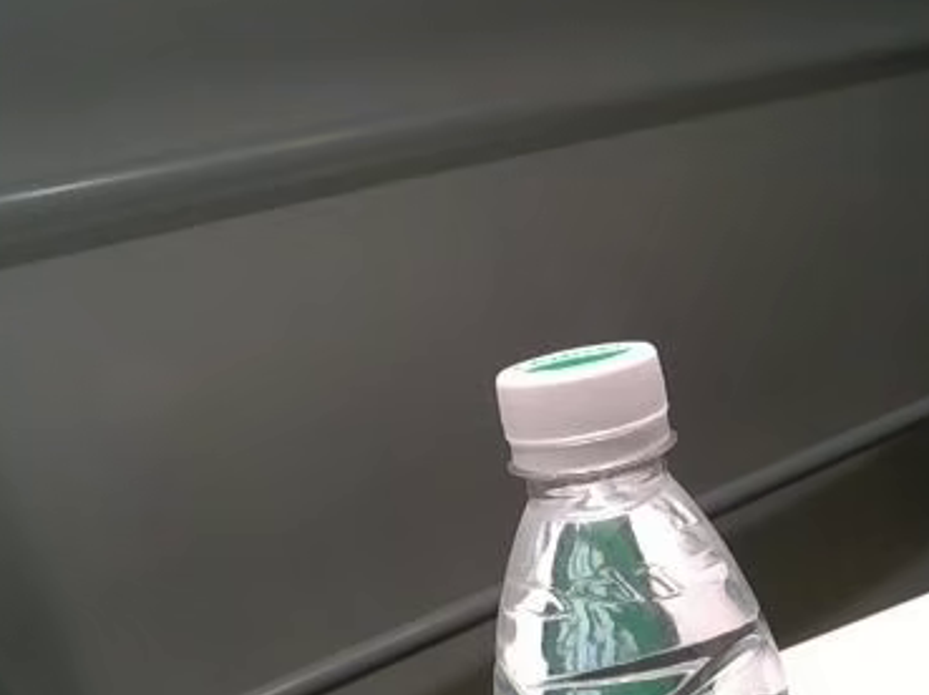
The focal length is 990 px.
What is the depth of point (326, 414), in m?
0.823
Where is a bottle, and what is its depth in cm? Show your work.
Pixel: (635, 661)
Endpoints: (498, 659), (769, 636)
Apparent size = sqrt((769 - 498)^2 + (659 - 636)^2) = 272 px
Real size: about 5.2 cm
Depth = focal length * real size / apparent size = 990 * 5.2 / 272 = 18.9 cm
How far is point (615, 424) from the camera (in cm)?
17.7
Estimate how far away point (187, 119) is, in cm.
74.9
